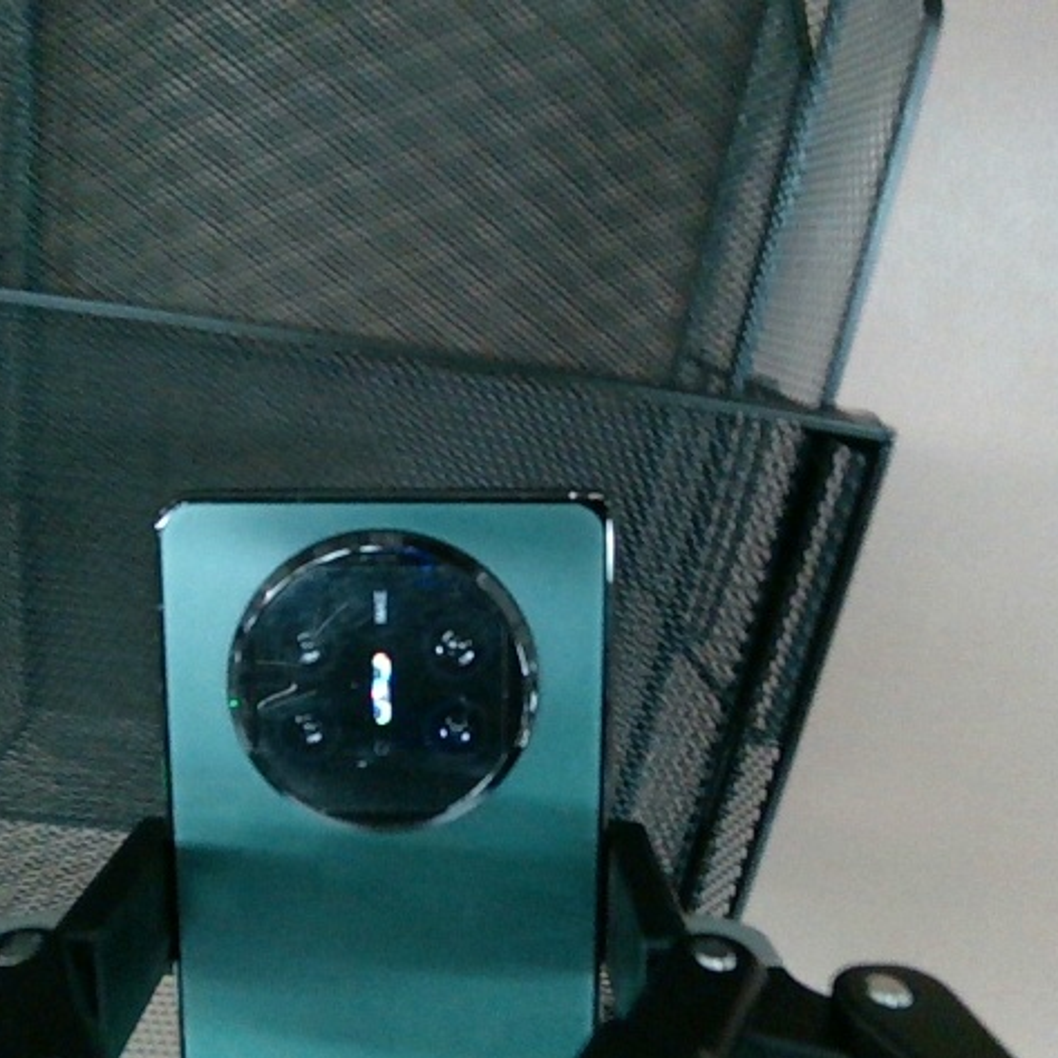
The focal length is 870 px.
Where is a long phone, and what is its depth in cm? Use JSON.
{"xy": [385, 783], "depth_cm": 13.4}
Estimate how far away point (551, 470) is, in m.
0.336
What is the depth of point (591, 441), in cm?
33.4
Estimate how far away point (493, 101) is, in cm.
29.4
